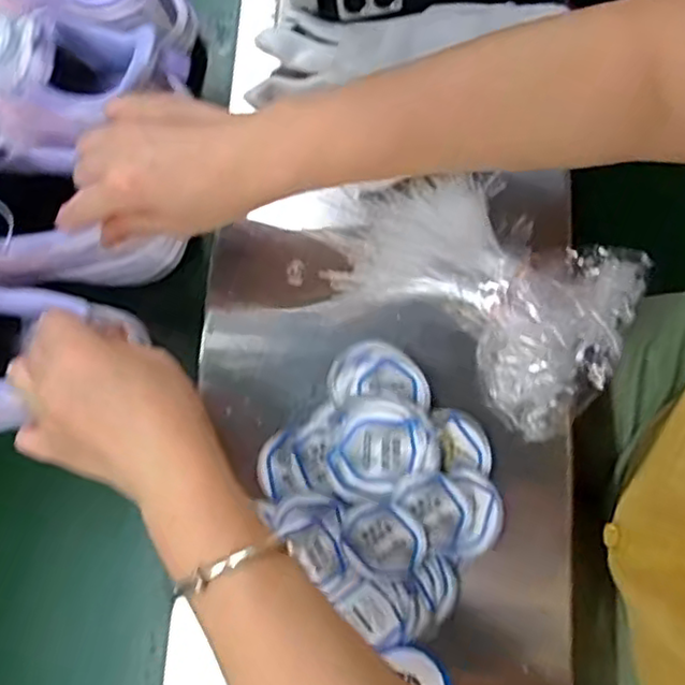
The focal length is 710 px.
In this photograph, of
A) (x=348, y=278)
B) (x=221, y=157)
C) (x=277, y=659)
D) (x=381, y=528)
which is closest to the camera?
(x=277, y=659)

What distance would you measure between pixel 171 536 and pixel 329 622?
0.081 m

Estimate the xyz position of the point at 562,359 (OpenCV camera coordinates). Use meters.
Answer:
(0.133, 0.010, 0.429)

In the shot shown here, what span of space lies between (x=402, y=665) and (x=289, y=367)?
0.189 m

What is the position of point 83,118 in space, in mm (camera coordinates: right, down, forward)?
(-163, -140, 443)

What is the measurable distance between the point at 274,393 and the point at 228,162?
0.506 ft

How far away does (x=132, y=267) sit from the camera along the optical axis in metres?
0.466

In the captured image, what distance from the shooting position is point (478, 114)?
352mm

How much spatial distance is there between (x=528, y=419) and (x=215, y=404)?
0.195 meters

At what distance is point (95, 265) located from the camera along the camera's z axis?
45.7 cm

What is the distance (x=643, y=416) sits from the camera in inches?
21.29

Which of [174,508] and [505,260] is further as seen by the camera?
[505,260]

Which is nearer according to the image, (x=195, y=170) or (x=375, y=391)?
(x=195, y=170)

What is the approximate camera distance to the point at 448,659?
516 mm

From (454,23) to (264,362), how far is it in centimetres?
26.6

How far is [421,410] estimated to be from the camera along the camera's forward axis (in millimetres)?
407

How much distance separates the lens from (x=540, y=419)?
0.424 metres

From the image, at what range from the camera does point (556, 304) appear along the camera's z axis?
43.0 cm

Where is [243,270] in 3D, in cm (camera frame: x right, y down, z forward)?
(-6.7, -4.9, 47.6)

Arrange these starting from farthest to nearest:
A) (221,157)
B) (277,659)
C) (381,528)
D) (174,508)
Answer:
1. (381,528)
2. (221,157)
3. (174,508)
4. (277,659)

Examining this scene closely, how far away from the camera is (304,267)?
469 mm
